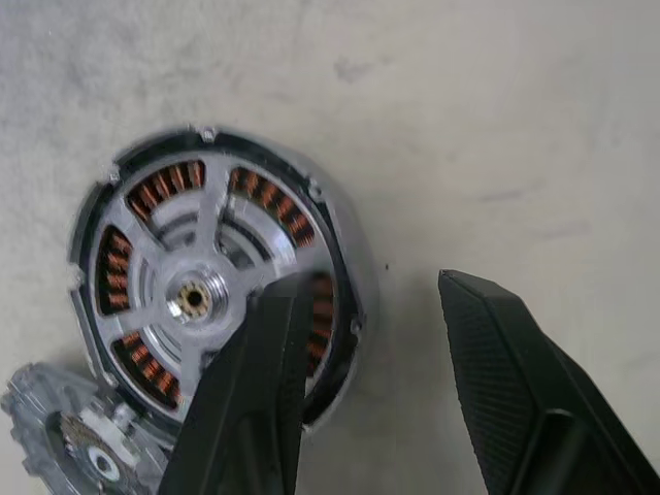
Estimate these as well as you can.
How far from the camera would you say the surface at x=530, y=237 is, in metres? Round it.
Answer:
0.10 metres
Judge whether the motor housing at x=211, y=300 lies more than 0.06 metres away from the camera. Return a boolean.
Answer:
True
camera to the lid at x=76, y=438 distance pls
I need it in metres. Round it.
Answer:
0.13 metres
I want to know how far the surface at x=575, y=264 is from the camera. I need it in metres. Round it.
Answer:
0.10 metres
